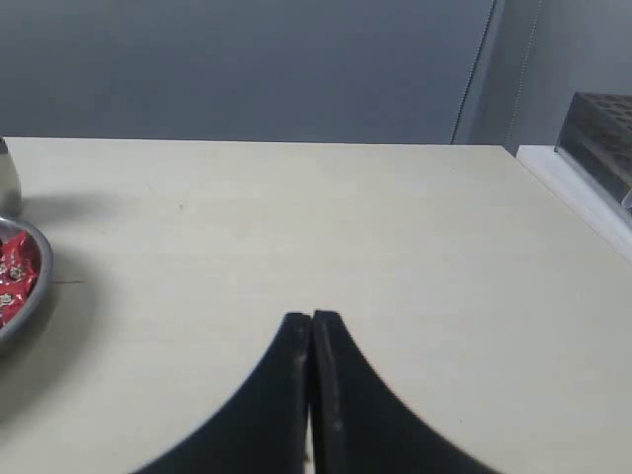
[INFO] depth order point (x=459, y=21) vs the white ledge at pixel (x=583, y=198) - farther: point (x=459, y=21)
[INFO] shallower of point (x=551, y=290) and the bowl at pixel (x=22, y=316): the bowl at pixel (x=22, y=316)
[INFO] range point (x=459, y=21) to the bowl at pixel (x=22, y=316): 82 cm
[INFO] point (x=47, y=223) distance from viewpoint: 48 cm
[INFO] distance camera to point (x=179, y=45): 83 cm
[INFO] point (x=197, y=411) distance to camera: 31 cm
